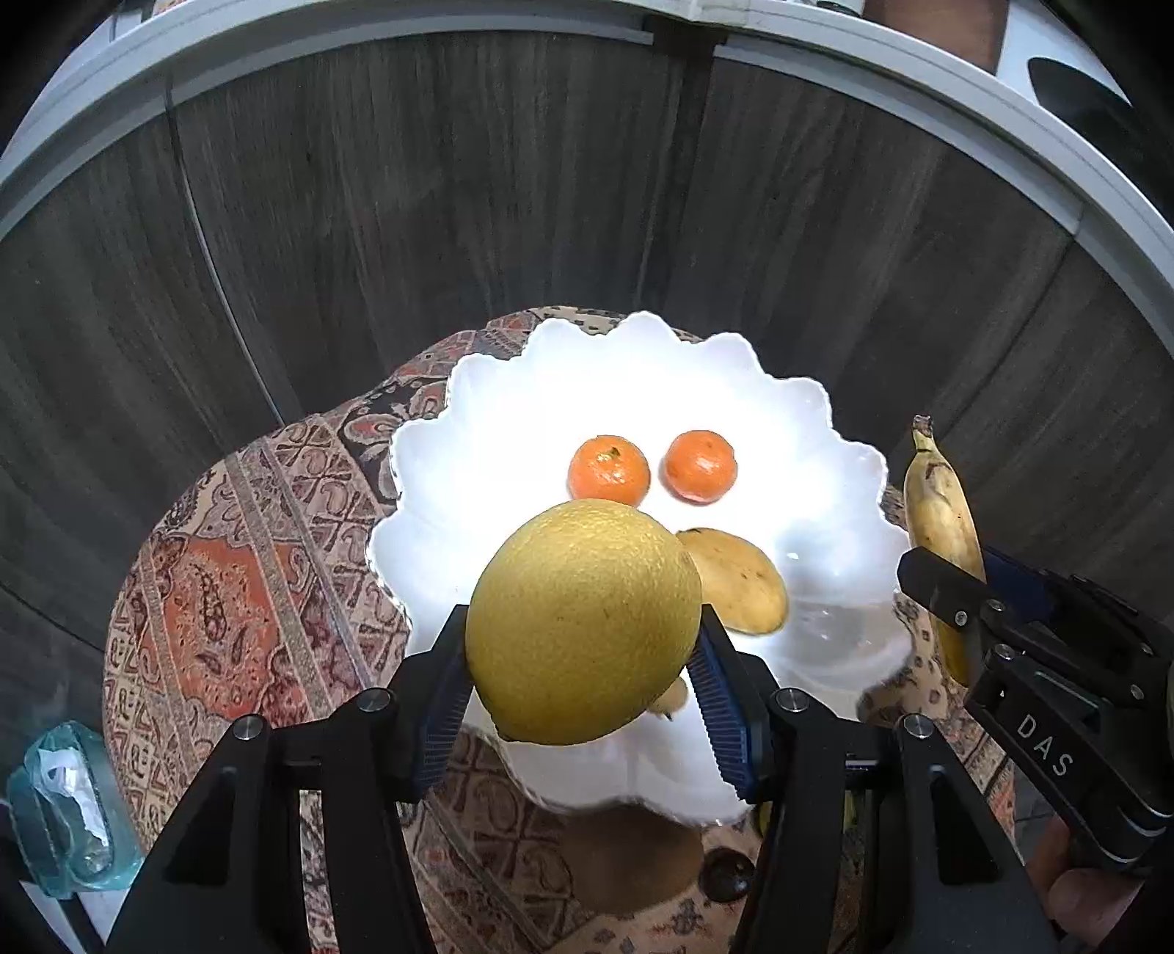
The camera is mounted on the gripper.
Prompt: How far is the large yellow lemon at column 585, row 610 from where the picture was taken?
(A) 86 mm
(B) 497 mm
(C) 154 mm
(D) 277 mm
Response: (A) 86 mm

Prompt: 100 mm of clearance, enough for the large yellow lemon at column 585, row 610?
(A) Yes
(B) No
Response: (A) Yes

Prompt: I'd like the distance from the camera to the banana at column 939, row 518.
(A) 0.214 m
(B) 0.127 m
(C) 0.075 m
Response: (B) 0.127 m

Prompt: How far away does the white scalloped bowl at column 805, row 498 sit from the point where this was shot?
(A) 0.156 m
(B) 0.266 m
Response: (B) 0.266 m

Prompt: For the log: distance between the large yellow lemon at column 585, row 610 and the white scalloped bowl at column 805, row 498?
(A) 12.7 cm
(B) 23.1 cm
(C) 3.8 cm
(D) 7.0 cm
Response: (B) 23.1 cm

